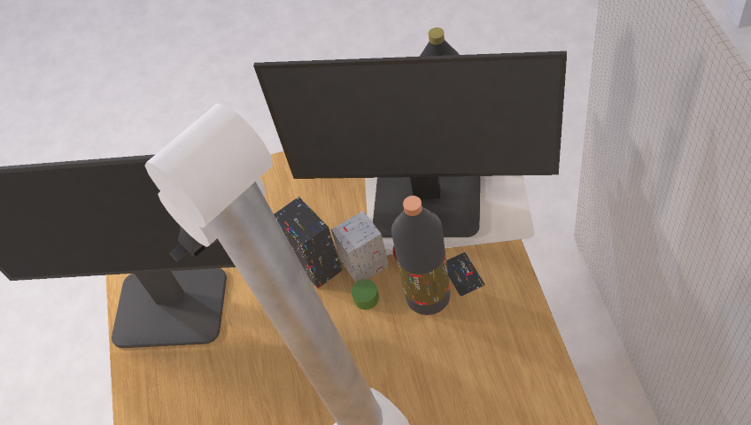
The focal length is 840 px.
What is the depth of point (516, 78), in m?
1.43
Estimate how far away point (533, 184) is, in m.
2.65
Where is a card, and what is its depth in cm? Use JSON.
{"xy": [463, 274], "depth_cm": 165.9}
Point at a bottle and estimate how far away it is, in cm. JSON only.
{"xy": [421, 258], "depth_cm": 145.1}
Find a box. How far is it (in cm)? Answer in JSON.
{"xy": [310, 241], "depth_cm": 156.5}
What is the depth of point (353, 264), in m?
1.62
